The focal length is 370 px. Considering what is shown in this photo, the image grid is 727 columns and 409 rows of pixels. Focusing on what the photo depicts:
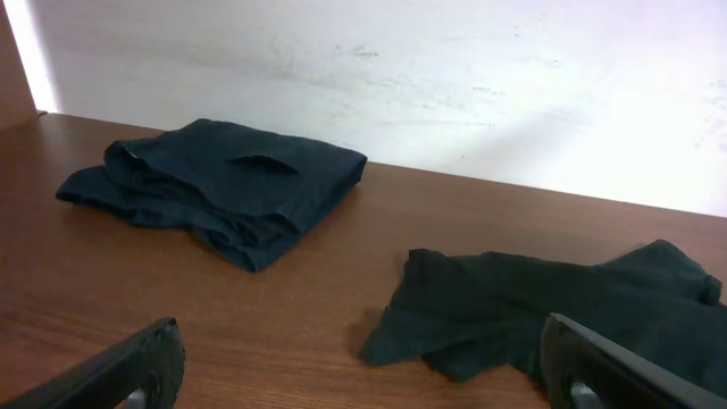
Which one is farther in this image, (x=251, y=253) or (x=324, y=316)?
(x=251, y=253)

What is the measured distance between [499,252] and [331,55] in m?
0.369

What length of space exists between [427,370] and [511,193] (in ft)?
1.276

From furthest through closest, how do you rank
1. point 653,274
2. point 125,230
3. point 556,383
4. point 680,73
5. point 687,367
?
point 680,73 → point 653,274 → point 125,230 → point 687,367 → point 556,383

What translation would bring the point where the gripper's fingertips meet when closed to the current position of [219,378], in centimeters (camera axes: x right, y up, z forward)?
(-10.1, -8.8, 16.2)

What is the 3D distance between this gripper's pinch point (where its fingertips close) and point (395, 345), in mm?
211

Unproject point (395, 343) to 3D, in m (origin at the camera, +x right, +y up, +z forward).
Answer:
(0.024, -0.110, 0.292)

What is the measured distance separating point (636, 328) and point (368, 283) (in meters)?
0.259

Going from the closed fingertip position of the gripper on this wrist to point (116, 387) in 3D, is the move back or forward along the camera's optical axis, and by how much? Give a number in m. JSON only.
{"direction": "back", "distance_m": 0.025}

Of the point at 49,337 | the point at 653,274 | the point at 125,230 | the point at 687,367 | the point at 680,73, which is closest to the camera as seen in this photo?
the point at 49,337

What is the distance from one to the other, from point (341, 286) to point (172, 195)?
201 millimetres

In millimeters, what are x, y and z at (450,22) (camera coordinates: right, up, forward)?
(120, 258, 518)

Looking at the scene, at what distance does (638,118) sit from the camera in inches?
22.11

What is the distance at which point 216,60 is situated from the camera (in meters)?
0.567

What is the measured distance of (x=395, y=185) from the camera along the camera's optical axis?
22.10 inches

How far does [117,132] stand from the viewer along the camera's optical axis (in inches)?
23.33

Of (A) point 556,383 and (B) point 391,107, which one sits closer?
(A) point 556,383

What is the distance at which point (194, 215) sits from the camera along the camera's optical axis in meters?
0.374

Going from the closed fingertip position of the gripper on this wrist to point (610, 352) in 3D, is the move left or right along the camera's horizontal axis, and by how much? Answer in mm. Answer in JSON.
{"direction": "right", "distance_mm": 49}

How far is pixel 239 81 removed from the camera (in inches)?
22.83

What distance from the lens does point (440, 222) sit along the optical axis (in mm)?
487

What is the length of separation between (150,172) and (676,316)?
552mm

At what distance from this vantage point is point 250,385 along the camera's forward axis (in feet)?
0.839

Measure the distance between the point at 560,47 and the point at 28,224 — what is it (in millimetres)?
684

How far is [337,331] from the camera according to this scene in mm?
308

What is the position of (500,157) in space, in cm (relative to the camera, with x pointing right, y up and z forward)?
(22.3, 7.9, 60.8)

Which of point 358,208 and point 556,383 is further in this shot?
point 358,208
